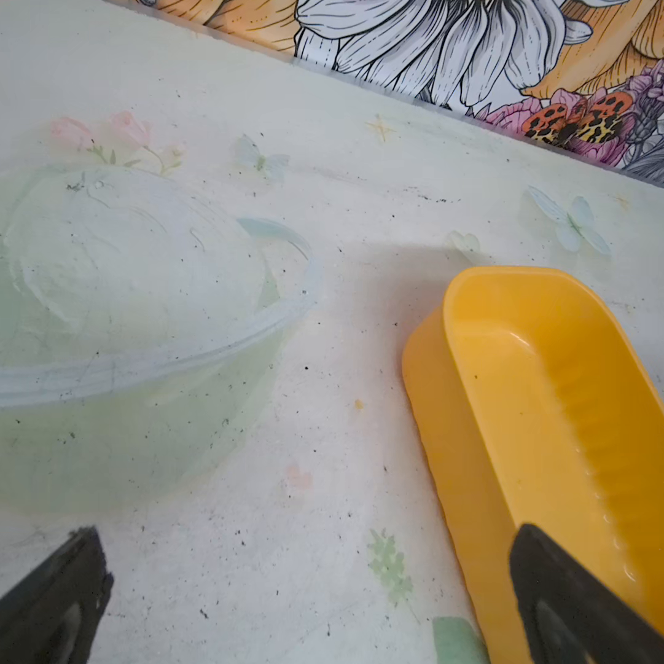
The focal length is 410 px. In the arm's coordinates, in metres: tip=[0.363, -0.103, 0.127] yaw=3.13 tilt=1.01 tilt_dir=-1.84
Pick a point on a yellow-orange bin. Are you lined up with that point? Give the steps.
Yellow-orange bin: pixel (552, 439)
Spot straight below the gripper: (218, 556)
Gap right in the image: about 0.243 m
Gap up in the image: about 0.073 m
Image right, in the arm's axes = (cos(yaw), sin(yaw)) = (cos(3.13), sin(3.13)) = (-1.000, 0.012)
Image up, in the arm's axes = (-sin(yaw), cos(yaw)) = (-0.012, -1.000)
Move = gap right * image right + gap up * image up = 0.243 * (-1.000, 0.012) + 0.073 * (-0.012, -1.000) = (-0.244, -0.070) m
Target = tip + move = (0.363, -0.103) + (-0.244, -0.070) = (0.119, -0.173) m
Length of the move = sqrt((-0.244)^2 + (-0.070)^2) = 0.254 m
Lined up (within 0.02 m)? 0.254 >= 0.02, so no
